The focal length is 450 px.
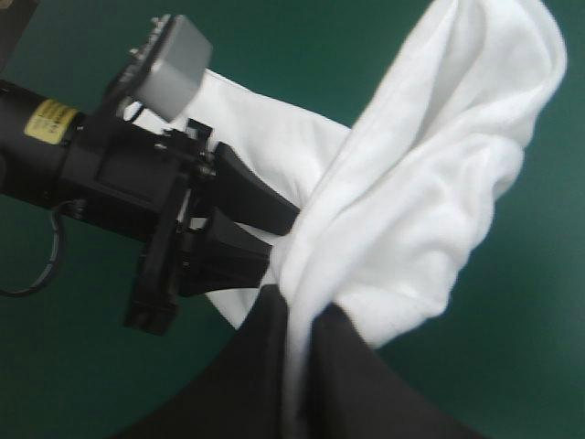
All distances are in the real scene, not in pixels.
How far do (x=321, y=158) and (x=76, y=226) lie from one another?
0.869 ft

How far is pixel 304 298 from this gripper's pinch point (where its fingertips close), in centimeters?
2.0

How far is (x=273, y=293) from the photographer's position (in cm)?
11.1

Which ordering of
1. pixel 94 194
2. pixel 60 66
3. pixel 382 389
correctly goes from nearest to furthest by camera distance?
pixel 382 389 < pixel 94 194 < pixel 60 66

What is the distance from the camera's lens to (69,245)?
0.43 m

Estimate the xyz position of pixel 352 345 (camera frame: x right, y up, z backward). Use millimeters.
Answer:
(12, -28, -88)

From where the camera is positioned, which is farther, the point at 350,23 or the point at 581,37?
the point at 350,23

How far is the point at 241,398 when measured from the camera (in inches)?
2.73

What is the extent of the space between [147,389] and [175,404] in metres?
0.31

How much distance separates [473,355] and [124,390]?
25.8 centimetres

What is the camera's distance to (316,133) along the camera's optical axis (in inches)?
12.62

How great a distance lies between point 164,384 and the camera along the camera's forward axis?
0.33 metres

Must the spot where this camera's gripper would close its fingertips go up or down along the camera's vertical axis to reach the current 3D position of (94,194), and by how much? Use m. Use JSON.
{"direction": "up", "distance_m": 0.034}

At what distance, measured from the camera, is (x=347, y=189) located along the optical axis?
117 millimetres

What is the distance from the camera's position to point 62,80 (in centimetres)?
54.8

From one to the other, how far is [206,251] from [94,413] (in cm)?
22.5

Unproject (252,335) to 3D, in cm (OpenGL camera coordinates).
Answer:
(-0.8, -2.7, -9.1)

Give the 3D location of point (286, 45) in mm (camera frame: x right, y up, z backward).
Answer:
(-4, 125, -371)

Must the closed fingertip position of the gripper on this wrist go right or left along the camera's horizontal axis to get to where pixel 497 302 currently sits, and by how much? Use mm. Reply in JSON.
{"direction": "right", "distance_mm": 107}

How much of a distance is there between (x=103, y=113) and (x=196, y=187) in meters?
0.06

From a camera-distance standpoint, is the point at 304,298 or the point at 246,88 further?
the point at 246,88

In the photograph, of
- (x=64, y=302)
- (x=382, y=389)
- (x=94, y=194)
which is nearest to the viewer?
(x=382, y=389)

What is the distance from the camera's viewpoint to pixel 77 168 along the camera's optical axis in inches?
8.61

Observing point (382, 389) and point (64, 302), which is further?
point (64, 302)

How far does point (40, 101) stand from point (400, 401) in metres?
0.23

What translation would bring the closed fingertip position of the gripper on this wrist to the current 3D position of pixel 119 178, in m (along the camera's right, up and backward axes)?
(-0.086, 0.042, -0.100)

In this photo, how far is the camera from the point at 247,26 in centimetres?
40.2
